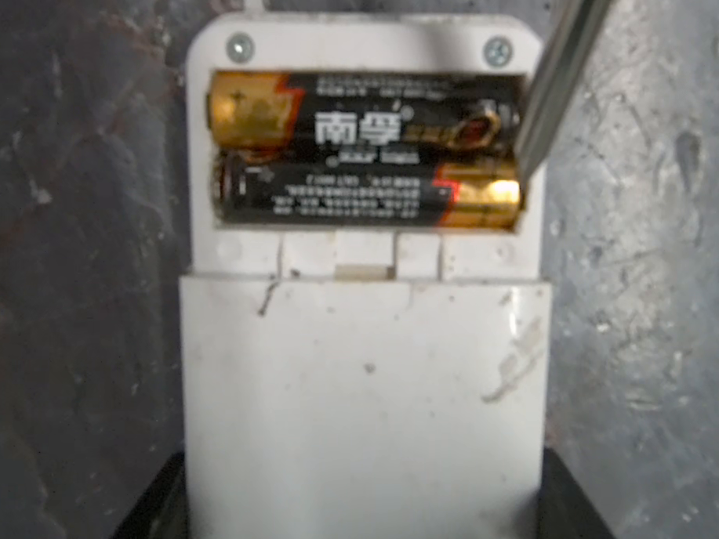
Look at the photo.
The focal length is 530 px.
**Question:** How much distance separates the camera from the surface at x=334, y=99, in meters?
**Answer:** That's 0.071 meters.

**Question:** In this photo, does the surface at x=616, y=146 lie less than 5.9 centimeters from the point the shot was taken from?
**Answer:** Nope

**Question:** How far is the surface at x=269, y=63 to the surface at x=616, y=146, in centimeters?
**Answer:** About 5.9 centimeters.

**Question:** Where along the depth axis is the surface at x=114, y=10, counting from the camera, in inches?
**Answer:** 3.2 inches, roughly.

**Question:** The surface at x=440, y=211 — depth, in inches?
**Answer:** That's 3.0 inches.

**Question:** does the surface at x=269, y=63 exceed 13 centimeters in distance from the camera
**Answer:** Nope

